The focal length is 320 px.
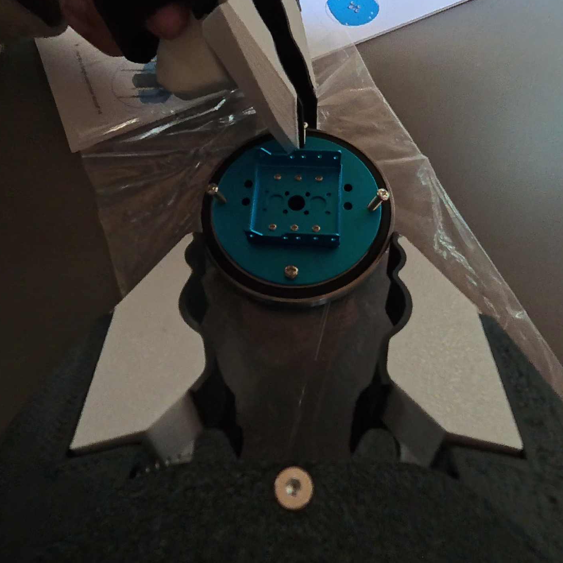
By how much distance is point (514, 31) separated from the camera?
194 millimetres

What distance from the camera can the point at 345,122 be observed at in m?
0.183

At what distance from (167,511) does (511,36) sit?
294 millimetres

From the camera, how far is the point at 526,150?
0.170 meters

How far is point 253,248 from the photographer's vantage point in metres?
0.146

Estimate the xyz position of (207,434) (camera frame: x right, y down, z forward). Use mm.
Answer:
(-14, 29, 63)

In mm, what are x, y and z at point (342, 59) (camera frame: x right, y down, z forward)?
(39, -142, 196)

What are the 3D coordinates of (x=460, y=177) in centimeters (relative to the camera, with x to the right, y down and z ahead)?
(10.0, -5.8, 16.9)

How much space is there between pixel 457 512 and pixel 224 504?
34 mm

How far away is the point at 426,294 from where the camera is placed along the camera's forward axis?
0.306 feet

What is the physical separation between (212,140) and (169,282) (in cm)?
11.6

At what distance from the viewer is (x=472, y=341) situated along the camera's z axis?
7.8cm

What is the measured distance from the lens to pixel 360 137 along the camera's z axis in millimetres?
180

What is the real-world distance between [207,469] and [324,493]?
0.019m

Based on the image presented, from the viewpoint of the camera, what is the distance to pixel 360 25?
203mm

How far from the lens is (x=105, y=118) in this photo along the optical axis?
7.64 inches

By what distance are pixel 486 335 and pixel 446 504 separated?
4.6cm

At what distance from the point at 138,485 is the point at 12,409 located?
0.140 meters
